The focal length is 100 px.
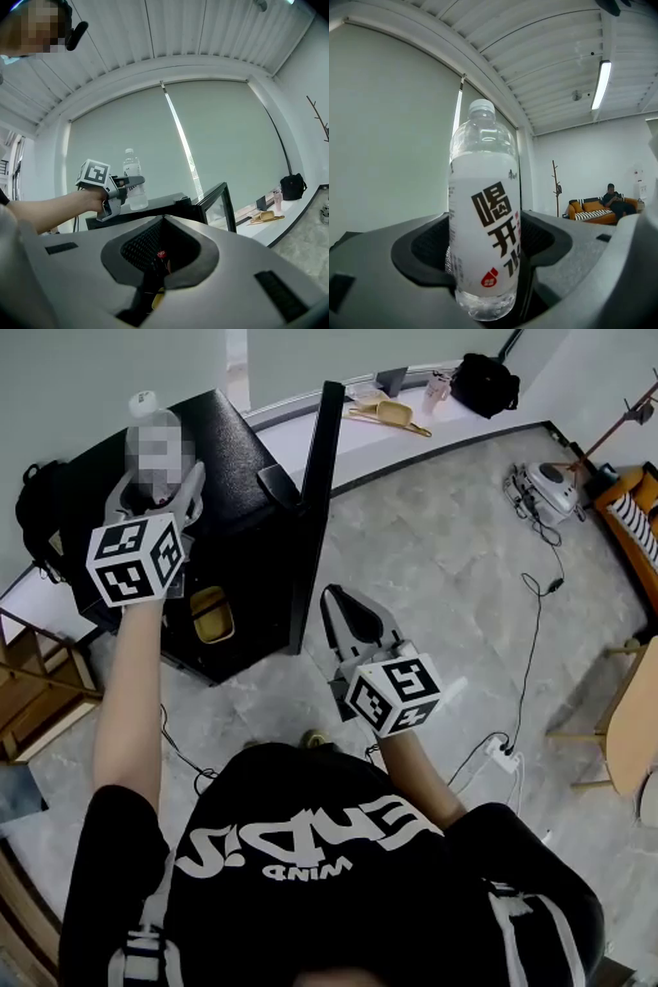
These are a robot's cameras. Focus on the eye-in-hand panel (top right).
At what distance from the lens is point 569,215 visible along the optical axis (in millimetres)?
1929

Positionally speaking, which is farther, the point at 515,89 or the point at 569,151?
the point at 569,151

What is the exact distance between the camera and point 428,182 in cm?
63.3

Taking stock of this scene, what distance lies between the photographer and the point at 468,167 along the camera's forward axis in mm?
85

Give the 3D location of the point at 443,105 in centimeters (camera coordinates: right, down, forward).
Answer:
(-45.6, -55.8, 79.3)

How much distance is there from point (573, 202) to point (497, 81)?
3253 mm

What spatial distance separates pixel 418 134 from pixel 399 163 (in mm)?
249

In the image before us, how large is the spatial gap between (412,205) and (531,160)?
2355mm

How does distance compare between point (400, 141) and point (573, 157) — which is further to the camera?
point (573, 157)

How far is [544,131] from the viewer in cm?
293.6

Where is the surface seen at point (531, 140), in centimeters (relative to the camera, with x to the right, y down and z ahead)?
(108.8, -67.8, 278.6)

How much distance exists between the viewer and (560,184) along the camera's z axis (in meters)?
2.611

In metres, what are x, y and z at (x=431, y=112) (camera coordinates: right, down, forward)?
(-0.510, -0.440, 0.686)

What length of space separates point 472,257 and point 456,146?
0.109 meters

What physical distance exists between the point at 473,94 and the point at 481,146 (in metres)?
1.455

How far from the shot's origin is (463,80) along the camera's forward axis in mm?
1032

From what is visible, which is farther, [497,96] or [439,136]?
[497,96]

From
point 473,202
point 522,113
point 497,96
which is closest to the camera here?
point 473,202

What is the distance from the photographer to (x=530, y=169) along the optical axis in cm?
218.6

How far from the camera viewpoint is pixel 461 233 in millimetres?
76

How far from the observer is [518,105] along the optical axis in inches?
77.77

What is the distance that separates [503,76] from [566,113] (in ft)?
6.592

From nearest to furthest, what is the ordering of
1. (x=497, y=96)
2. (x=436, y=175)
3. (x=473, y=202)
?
(x=473, y=202) → (x=436, y=175) → (x=497, y=96)
